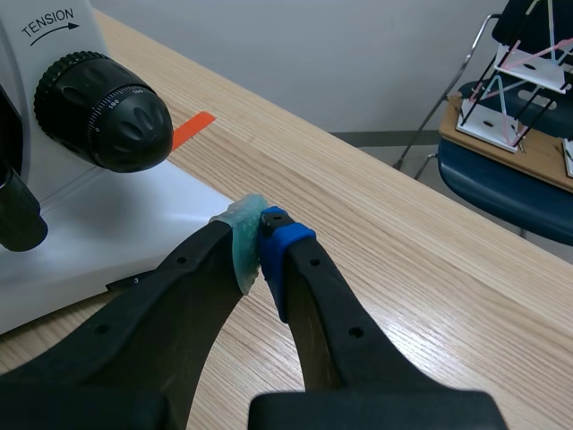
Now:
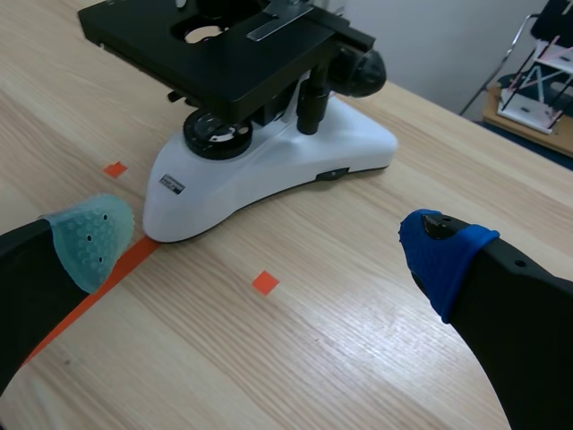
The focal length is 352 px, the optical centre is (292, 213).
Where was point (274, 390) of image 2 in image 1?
out of view
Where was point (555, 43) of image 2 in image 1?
[517, 48]
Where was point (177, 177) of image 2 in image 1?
out of view
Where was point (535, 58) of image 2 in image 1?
[496, 66]
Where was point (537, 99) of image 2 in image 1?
[501, 112]
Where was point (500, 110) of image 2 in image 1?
[460, 125]
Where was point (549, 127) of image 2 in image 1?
[514, 145]
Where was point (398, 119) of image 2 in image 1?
[284, 168]
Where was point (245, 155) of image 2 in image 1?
out of view
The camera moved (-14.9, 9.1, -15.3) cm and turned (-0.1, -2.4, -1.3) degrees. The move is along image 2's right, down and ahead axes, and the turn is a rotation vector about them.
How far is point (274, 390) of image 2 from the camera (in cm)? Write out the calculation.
Match in image 1: out of view, so can't triangulate
Estimated depth: about 28.7 cm
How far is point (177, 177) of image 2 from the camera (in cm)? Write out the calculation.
Match in image 1: out of view, so can't triangulate
Estimated depth: about 32.2 cm
